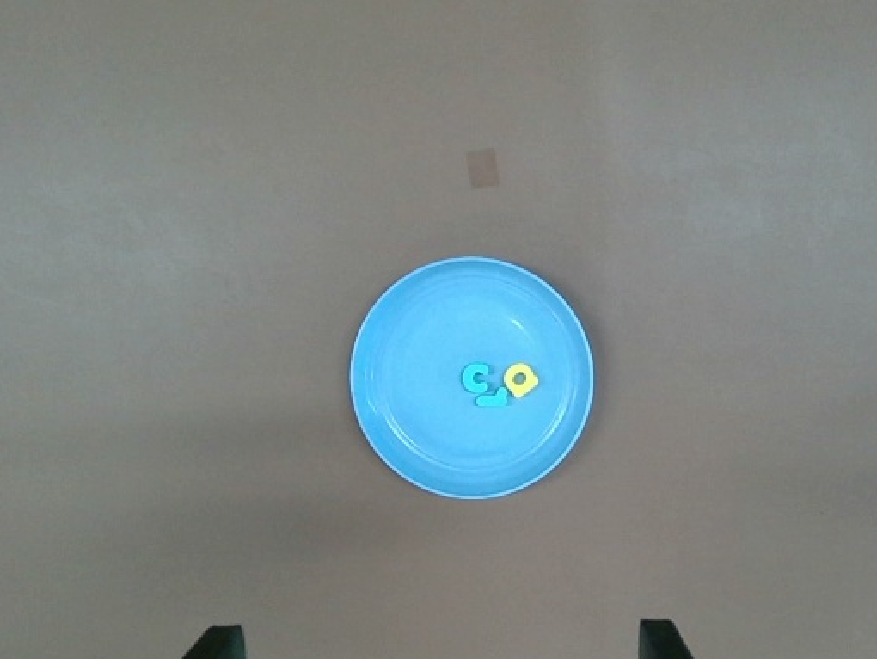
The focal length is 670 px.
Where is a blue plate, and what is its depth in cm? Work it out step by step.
Position in the image: (473, 365)
Edge pixels: (351, 378), (592, 378)
Size in pixels = 592 - 351 = 241 px
Physical size ≈ 19.5 cm
Depth = focal length × physical size / size in pixels = 670 × 19.5 / 241 = 54.2 cm
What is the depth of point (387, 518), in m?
0.581
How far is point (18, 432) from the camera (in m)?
0.583
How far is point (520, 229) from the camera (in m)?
0.543
